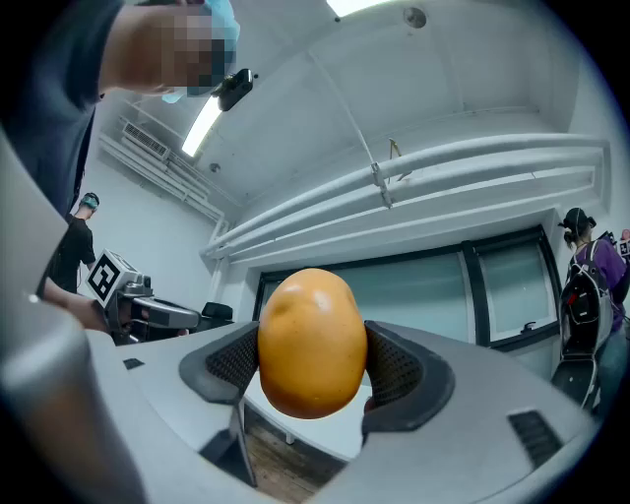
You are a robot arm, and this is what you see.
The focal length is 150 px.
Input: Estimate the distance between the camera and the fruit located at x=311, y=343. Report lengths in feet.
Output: 0.2 feet
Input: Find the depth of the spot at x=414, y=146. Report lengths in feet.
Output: 4.3 feet
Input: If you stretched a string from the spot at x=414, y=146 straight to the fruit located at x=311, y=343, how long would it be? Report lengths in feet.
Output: 6.8 feet
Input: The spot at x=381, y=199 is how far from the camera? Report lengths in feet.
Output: 3.4 feet
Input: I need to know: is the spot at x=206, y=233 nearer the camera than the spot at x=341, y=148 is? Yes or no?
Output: no
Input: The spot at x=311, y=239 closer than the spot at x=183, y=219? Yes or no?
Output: yes
